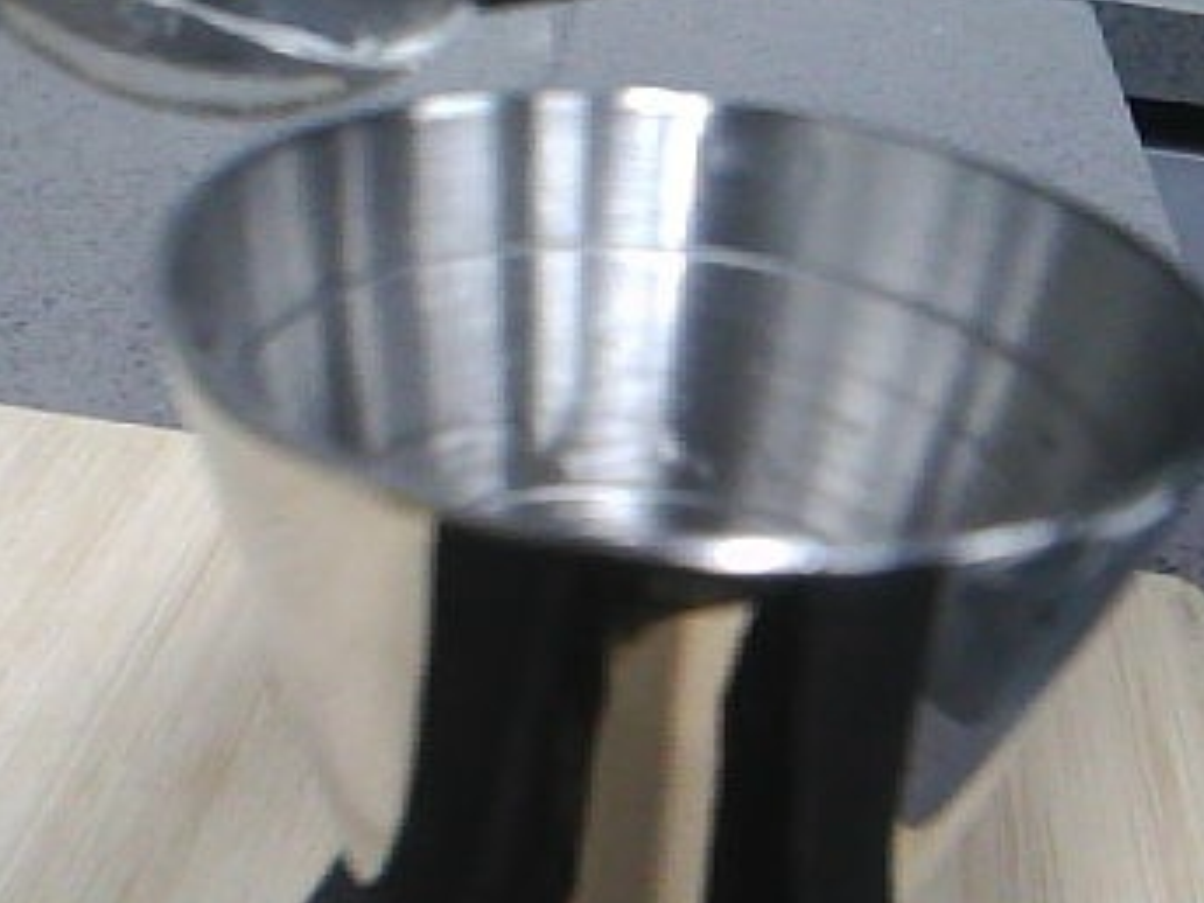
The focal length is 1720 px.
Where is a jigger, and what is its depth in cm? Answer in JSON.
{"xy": [691, 453], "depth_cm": 9.9}
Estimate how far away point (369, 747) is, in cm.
7.1
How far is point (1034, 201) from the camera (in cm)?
8.8
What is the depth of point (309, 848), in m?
0.248
